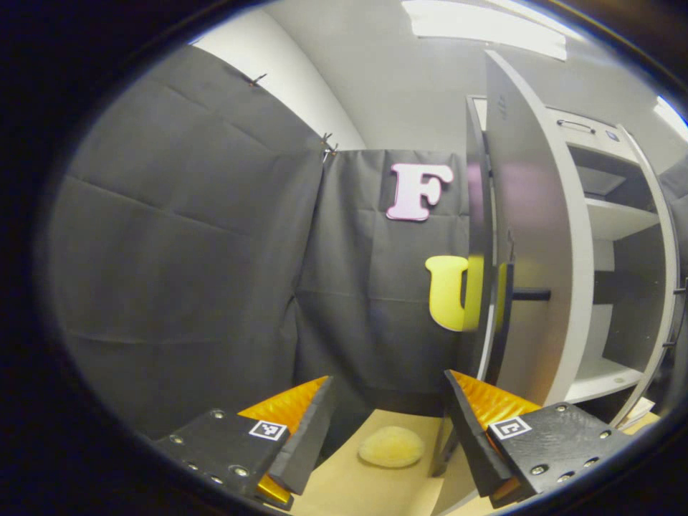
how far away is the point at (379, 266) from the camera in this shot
~33.4 inches
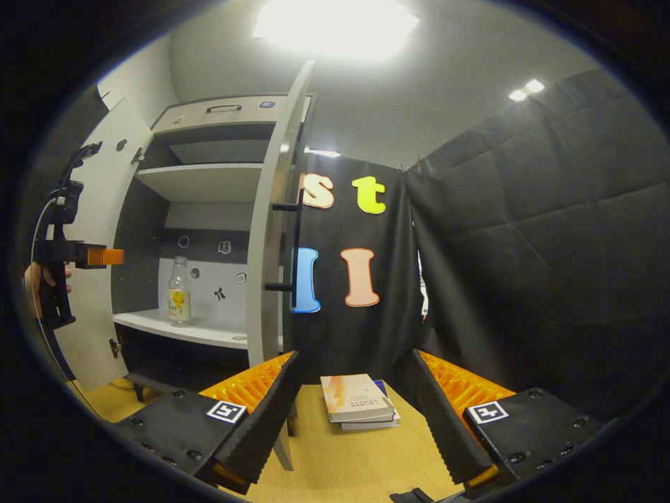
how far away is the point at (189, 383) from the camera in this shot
~16.9 inches
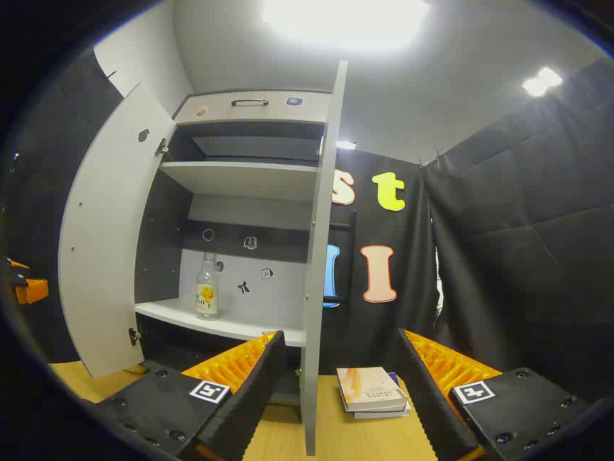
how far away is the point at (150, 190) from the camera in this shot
~22.0 inches
